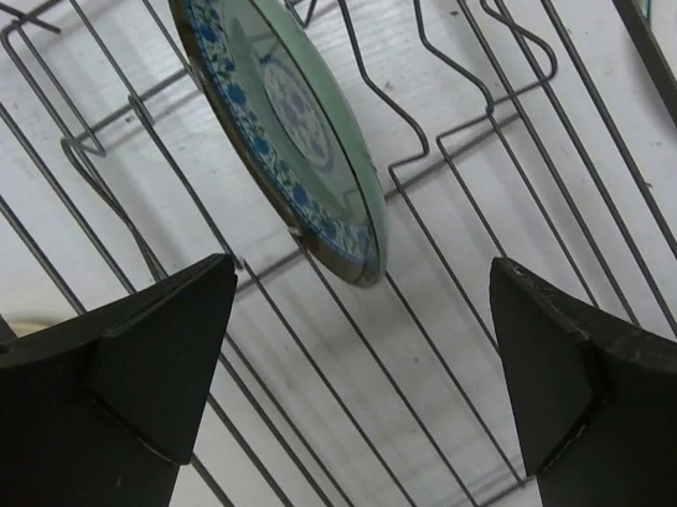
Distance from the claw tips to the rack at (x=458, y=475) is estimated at 229 mm.
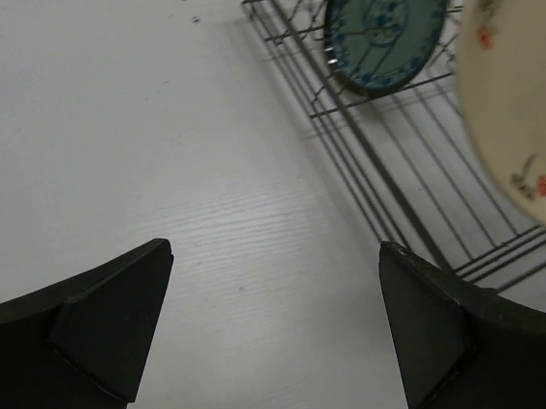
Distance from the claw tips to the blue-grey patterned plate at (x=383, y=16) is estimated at 327 mm.
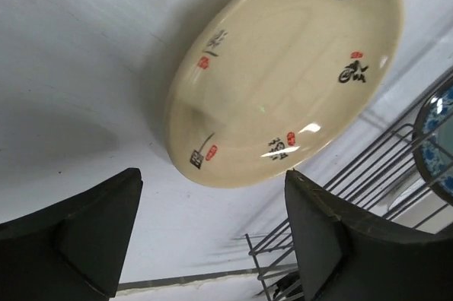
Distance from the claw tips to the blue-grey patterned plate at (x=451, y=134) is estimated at 277 mm.
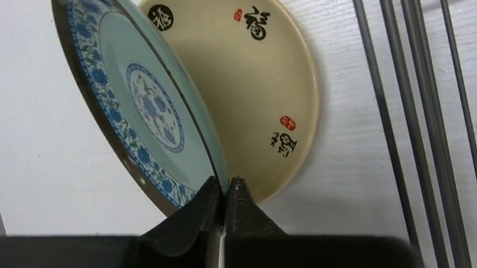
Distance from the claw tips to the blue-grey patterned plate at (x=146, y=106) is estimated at 77 mm.
